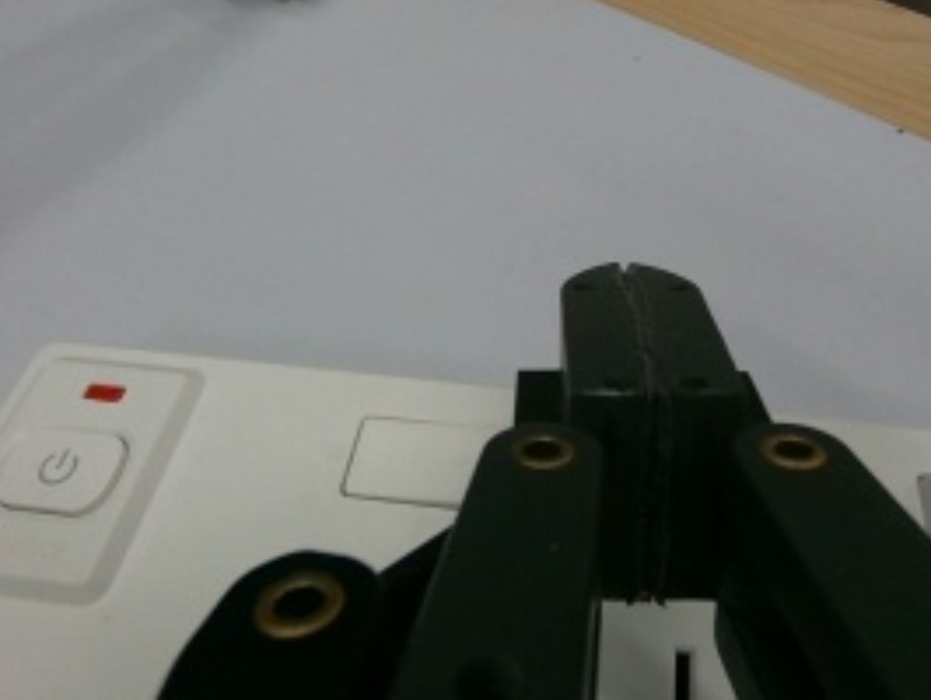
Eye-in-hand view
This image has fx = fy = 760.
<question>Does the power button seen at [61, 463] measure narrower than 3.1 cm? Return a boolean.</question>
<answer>True</answer>
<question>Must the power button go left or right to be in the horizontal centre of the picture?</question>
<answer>Right.</answer>
